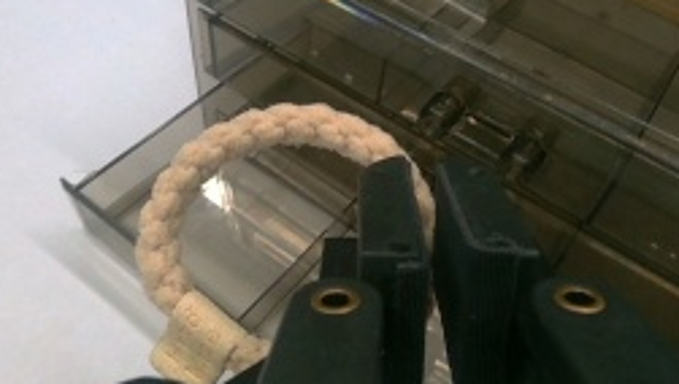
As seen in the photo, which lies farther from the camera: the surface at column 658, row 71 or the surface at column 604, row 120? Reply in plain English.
The surface at column 658, row 71 is the farther one.
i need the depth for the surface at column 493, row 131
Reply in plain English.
Estimated at 158 mm.
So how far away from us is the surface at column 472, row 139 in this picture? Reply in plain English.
Somewhere near 159 mm.
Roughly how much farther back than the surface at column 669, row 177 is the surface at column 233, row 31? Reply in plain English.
My estimate is 70 mm.
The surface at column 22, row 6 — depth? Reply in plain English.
Roughly 306 mm.
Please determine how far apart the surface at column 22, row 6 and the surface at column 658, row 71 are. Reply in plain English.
Around 310 mm, point to point.
